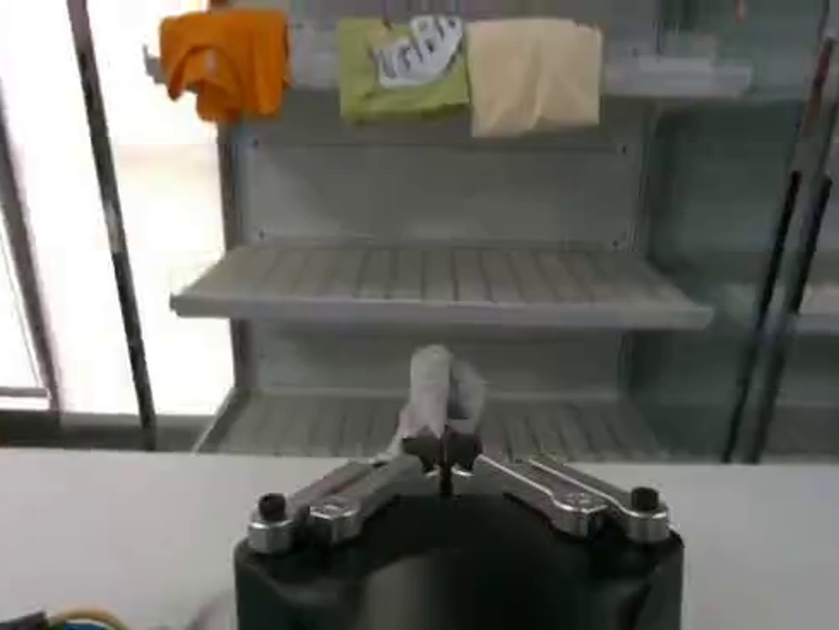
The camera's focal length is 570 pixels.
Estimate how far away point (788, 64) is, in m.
0.763
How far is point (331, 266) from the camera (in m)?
1.103
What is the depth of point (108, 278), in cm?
158.0
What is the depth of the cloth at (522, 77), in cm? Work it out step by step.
Physical size ≈ 18.9 cm
Edges: (470, 77), (600, 77)
Size in pixels = 600 − 470 = 130 px
Depth = focal length × physical size ÷ size in pixels = 570 × 18.9 ÷ 130 = 82.9 cm
